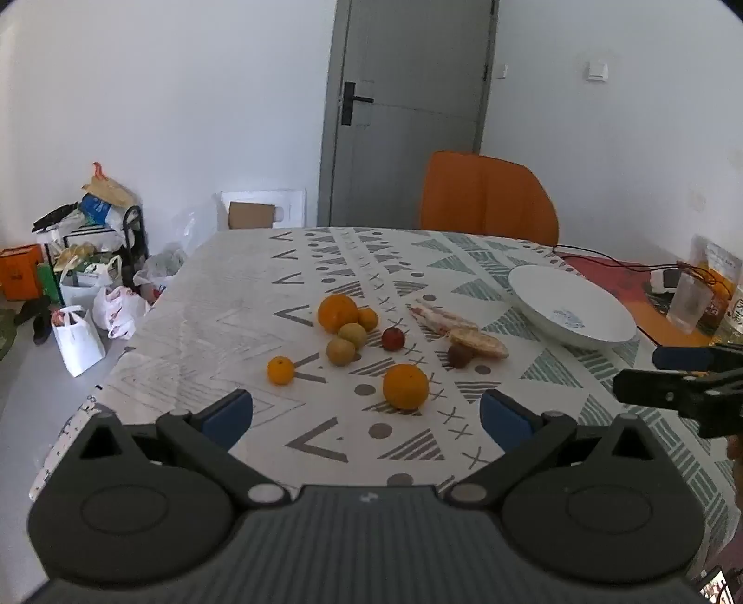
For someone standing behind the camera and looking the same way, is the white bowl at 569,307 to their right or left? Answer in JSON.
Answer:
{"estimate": "right"}
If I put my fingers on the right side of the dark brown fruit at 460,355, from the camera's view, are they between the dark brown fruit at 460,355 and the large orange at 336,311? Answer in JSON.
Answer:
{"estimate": "no"}
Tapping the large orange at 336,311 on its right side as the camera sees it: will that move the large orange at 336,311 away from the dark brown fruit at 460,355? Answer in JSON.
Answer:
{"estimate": "yes"}
